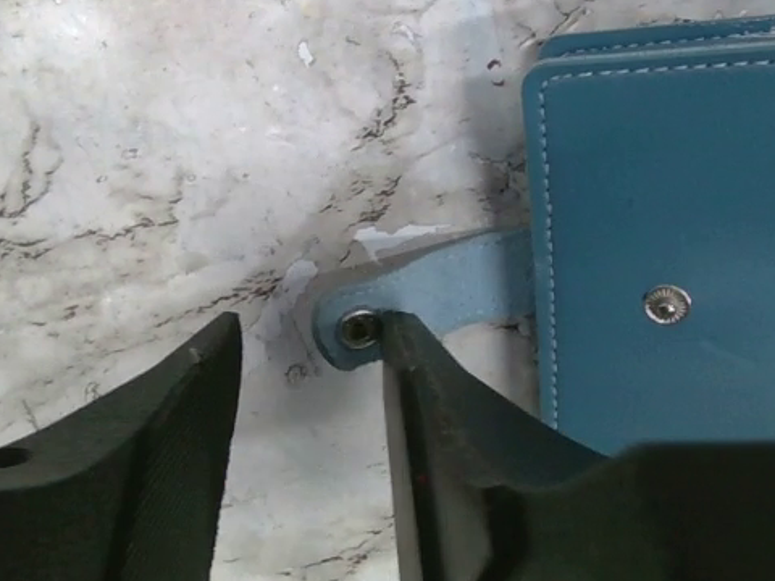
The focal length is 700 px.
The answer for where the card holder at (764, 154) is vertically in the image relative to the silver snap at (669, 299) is up.
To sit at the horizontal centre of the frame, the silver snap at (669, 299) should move left.
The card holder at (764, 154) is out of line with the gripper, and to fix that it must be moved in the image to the left.
